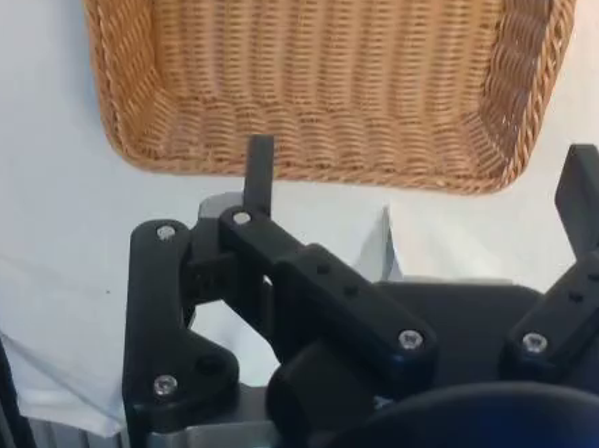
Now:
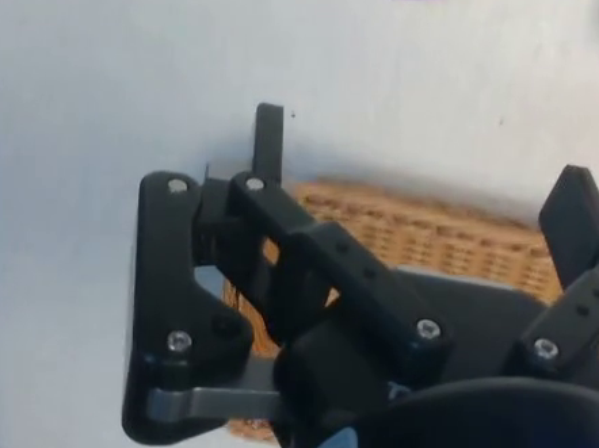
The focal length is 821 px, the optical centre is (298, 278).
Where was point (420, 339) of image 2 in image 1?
moved
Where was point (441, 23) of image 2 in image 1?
out of view
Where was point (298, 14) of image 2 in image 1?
out of view
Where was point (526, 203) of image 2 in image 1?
out of view
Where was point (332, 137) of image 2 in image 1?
out of view
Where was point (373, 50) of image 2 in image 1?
out of view
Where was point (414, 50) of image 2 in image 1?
out of view
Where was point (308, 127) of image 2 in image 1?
out of view
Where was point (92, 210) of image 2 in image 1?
out of view
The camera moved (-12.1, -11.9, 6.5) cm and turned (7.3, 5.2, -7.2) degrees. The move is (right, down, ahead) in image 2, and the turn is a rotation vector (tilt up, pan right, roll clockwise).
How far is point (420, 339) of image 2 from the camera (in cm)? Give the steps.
Match in image 1: it moved, so can't triangulate
Estimated depth ≈ 13.4 cm
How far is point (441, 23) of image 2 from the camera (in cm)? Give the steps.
Match in image 1: out of view, so can't triangulate
Estimated depth ≈ 41.6 cm
